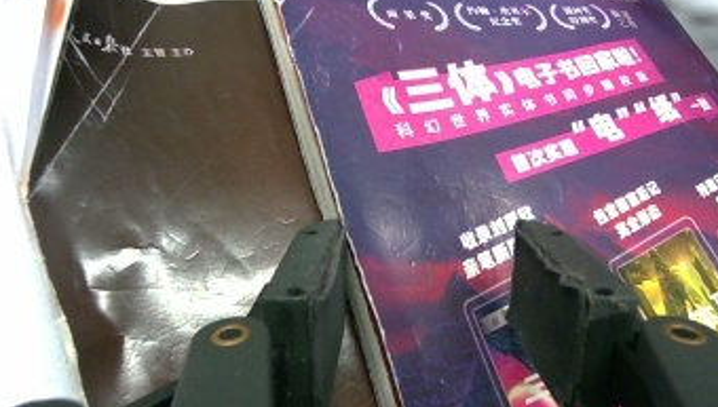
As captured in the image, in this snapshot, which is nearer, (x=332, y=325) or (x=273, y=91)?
(x=332, y=325)

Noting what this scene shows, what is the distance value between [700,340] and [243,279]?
88 millimetres

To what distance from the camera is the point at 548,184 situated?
0.437 ft

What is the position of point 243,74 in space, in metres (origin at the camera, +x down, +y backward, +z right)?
(-0.037, -0.138, -0.033)

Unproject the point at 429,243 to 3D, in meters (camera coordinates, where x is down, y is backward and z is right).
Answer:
(0.010, -0.115, 0.018)

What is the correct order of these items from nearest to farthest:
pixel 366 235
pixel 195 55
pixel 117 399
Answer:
pixel 117 399 → pixel 366 235 → pixel 195 55

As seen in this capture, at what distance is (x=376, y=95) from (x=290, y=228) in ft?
0.153

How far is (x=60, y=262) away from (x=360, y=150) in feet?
0.232

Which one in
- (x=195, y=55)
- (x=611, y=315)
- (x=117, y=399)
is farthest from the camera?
(x=195, y=55)

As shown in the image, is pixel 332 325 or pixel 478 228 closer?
pixel 332 325

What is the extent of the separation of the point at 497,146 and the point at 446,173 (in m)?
0.021

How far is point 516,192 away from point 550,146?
0.024 metres

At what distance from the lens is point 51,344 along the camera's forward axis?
0.323ft

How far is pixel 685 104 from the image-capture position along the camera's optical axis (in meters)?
0.169

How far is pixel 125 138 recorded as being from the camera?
11.5cm

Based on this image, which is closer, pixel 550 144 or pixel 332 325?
pixel 332 325

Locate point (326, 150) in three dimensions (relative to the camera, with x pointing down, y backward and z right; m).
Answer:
(-0.014, -0.121, -0.008)

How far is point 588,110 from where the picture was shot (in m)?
0.153

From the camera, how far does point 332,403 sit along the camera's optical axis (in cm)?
9.9

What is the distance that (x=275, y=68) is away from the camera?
14.2 cm

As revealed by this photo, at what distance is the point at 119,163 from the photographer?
0.111 m

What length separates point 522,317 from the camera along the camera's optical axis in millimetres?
92

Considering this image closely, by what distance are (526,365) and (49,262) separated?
105 mm
